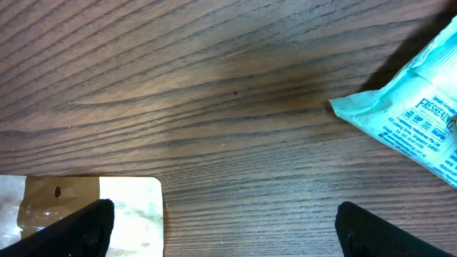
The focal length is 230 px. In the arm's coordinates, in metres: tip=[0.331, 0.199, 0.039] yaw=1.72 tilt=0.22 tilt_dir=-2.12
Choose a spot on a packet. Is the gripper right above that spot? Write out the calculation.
Packet: at (405, 113)
Spot straight below the gripper: (240, 163)
Gap right in the picture: about 0.069 m
Gap up in the picture: about 0.039 m
Picture right, in the arm's axes = (cos(yaw), sin(yaw)) = (cos(1.72), sin(1.72)) = (-0.149, 0.989)
Picture up, in the arm's axes = (-sin(yaw), cos(yaw)) = (-0.989, -0.149)
Move = gap right * picture right + gap up * picture up = 0.069 * (-0.149, 0.989) + 0.039 * (-0.989, -0.149) = (-0.049, 0.062) m
New position = tip + move = (0.331, 0.199) + (-0.049, 0.062) = (0.282, 0.261) m
Distance to move = sqrt((-0.049)^2 + 0.062^2) = 0.079 m
Lined up (within 0.02 m)? 0.079 >= 0.02, so no
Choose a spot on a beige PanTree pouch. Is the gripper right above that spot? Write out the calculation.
Beige PanTree pouch: at (40, 199)
Spot straight below the gripper: (240, 163)
Gap right in the picture: about -0.156 m
Gap up in the picture: about -0.045 m
Picture right, in the arm's axes = (cos(yaw), sin(yaw)) = (cos(1.72), sin(1.72)) = (-0.149, 0.989)
Picture up, in the arm's axes = (-sin(yaw), cos(yaw)) = (-0.989, -0.149)
Move = gap right * picture right + gap up * picture up = -0.156 * (-0.149, 0.989) + (-0.045) * (-0.989, -0.149) = (0.068, -0.148) m
New position = tip + move = (0.331, 0.199) + (0.068, -0.148) = (0.399, 0.051) m
Distance to move = sqrt(0.068^2 + (-0.148)^2) = 0.163 m
Lined up (within 0.02 m)? 0.163 >= 0.02, so no
